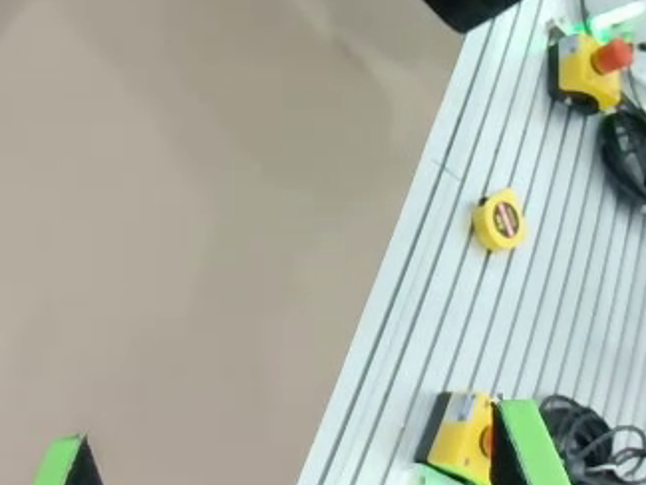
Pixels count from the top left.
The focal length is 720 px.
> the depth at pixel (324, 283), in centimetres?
about 47.2 centimetres
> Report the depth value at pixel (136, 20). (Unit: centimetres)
about 43.5 centimetres
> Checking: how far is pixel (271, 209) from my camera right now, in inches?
about 18.2 inches
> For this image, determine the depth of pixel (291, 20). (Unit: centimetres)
about 50.1 centimetres
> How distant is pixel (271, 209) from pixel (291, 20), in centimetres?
about 14.3 centimetres
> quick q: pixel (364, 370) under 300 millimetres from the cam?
no
